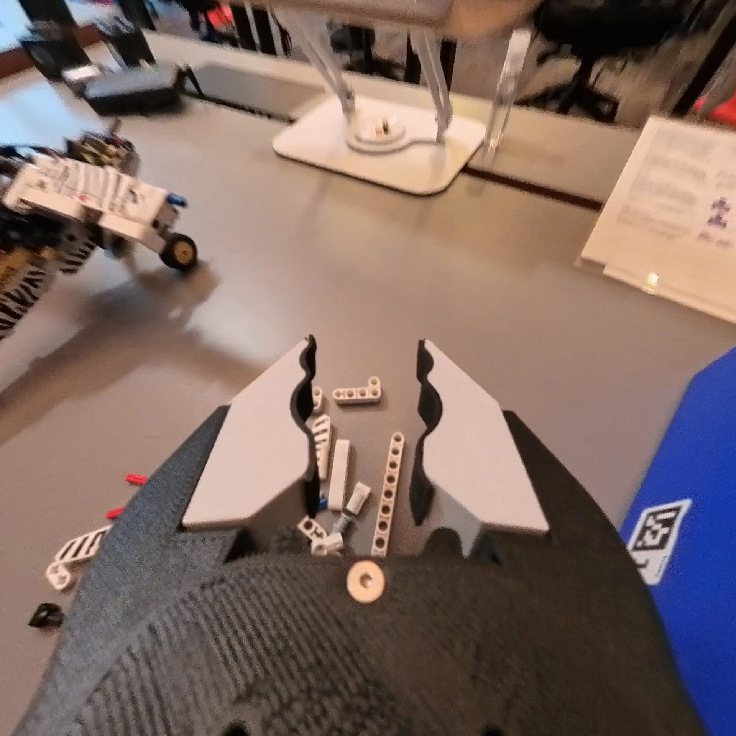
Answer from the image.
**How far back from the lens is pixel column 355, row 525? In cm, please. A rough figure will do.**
17

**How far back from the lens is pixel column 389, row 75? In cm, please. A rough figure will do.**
197

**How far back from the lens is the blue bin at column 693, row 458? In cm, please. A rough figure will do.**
14

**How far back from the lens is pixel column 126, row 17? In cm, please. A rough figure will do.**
50

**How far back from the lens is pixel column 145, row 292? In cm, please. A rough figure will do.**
26

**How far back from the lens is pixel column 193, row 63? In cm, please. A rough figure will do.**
53

